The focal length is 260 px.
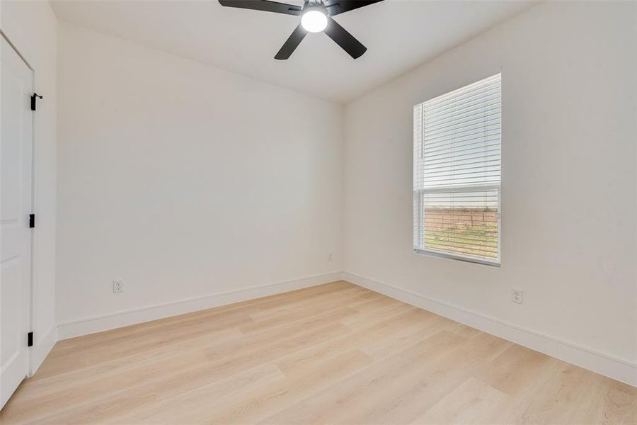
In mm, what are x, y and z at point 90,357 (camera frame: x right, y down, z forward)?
(-1692, 1076, 1946)

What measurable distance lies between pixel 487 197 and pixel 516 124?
64cm

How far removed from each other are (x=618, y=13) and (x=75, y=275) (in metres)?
4.44

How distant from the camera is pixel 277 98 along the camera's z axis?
335cm

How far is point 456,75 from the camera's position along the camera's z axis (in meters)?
2.55

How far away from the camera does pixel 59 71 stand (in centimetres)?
219

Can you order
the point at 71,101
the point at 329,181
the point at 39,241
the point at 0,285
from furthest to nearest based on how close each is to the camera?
the point at 329,181 → the point at 71,101 → the point at 39,241 → the point at 0,285

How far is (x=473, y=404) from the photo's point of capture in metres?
1.49

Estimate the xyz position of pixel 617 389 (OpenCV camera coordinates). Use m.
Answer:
(1.84, 1.09, 1.61)

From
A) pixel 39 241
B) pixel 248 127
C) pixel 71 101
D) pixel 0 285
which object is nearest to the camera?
pixel 0 285

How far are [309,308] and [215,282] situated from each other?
1093mm

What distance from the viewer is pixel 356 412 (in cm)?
143

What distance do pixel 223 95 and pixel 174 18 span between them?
2.75ft

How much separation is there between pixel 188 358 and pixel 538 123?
10.5 feet

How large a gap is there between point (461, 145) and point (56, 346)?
155 inches

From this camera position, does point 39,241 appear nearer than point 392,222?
Yes

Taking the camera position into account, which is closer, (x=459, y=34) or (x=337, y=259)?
(x=459, y=34)

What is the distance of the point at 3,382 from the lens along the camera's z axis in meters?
1.42

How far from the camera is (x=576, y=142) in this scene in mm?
1852

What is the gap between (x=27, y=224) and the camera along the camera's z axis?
1.71m

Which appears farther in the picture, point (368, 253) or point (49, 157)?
point (368, 253)

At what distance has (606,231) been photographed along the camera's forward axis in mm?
1737

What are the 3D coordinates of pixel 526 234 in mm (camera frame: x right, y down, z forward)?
(1672, 179, 2107)
